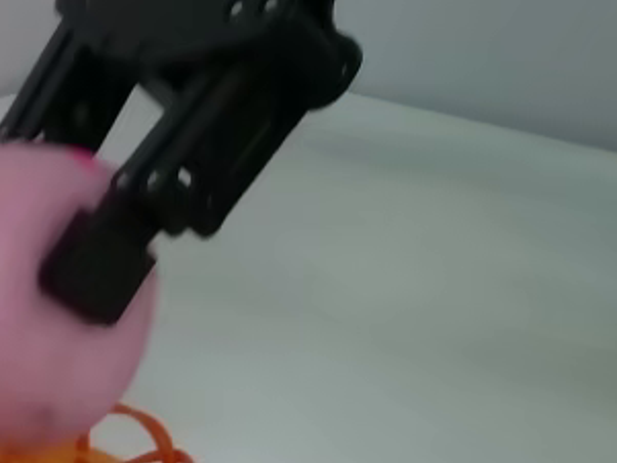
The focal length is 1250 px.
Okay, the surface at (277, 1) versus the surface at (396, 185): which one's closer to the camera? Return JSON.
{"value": "surface at (277, 1)"}

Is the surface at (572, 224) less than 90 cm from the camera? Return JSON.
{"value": true}

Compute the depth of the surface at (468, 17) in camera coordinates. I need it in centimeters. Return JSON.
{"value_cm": 80.8}

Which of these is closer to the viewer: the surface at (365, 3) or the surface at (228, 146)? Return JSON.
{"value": "surface at (228, 146)"}

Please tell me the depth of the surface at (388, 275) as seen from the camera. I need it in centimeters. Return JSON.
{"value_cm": 54.1}

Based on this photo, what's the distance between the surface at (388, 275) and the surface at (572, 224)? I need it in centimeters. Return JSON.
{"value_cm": 14.3}

